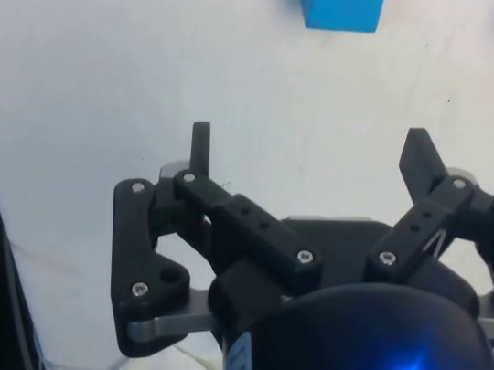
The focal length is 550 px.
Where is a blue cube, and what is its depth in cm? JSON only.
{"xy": [351, 10], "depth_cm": 37.8}
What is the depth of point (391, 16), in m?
0.435
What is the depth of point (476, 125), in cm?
50.5
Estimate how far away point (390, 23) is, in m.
0.439
